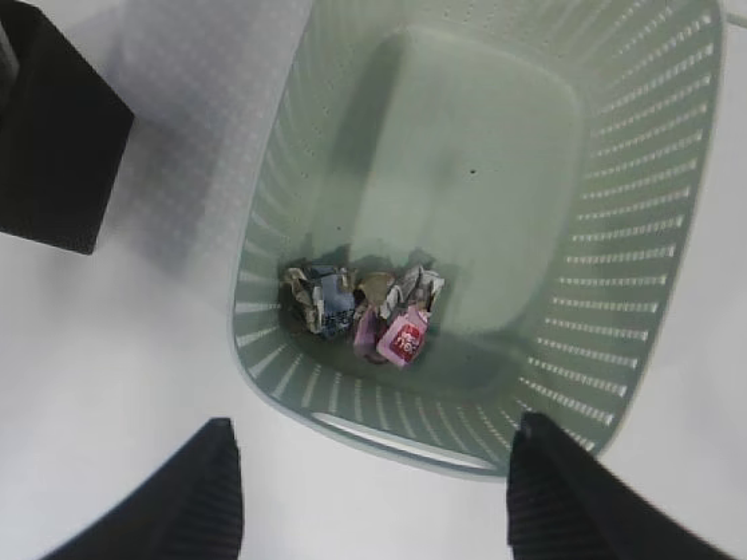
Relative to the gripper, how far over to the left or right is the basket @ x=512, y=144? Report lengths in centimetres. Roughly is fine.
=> 7 cm to the right, approximately.
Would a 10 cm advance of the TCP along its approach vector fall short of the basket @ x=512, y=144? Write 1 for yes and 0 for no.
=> 1
